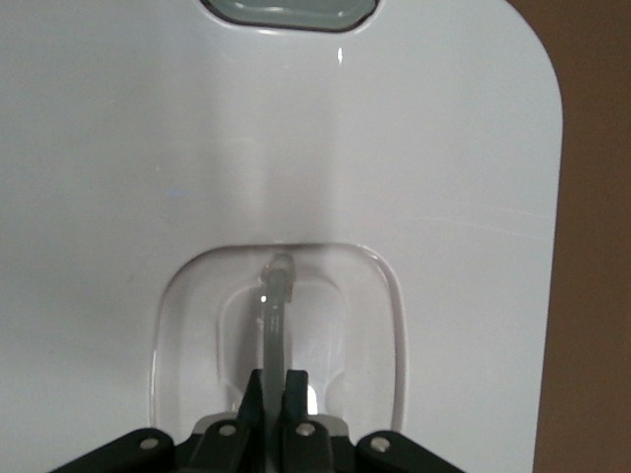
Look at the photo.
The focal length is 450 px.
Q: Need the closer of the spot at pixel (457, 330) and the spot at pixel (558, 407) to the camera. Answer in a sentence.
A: The nearer to the camera, of the spot at pixel (457, 330) and the spot at pixel (558, 407), is the spot at pixel (457, 330).
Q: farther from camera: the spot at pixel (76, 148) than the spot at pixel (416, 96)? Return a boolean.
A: False
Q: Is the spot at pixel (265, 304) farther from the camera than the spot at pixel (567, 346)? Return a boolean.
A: False
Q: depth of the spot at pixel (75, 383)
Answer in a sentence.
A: The camera is separated from the spot at pixel (75, 383) by 15.8 cm.
